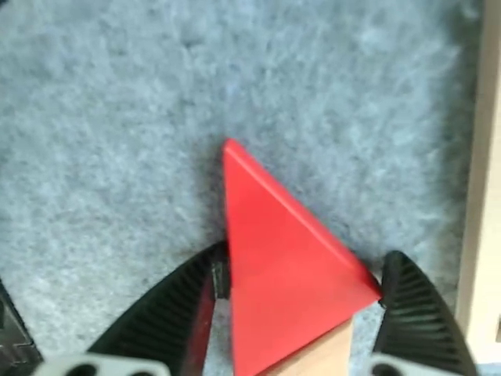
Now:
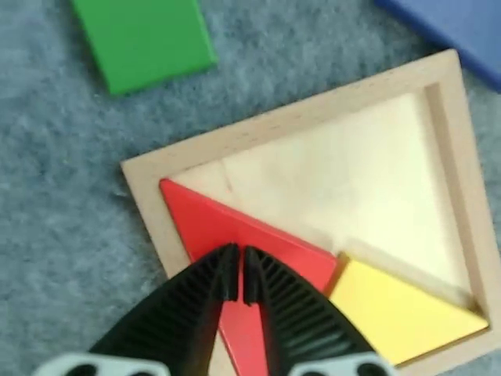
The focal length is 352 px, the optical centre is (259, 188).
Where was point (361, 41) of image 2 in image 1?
out of view
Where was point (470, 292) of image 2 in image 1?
out of view
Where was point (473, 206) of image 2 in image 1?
out of view
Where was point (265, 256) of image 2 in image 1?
on the gripper
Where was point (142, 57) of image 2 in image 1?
out of view
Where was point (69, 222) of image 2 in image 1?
[376, 45]
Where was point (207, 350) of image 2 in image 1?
on the gripper
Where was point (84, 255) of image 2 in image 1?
[376, 98]
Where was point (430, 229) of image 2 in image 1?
out of view
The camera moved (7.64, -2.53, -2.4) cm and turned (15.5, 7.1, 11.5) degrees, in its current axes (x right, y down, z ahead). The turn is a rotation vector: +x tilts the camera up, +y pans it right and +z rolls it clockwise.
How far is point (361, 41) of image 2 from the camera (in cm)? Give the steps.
In image 1: out of view, so can't triangulate
Depth by eye ≈ 12.3 cm
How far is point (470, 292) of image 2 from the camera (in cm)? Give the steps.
In image 1: out of view, so can't triangulate
Depth by eye ≈ 14.4 cm
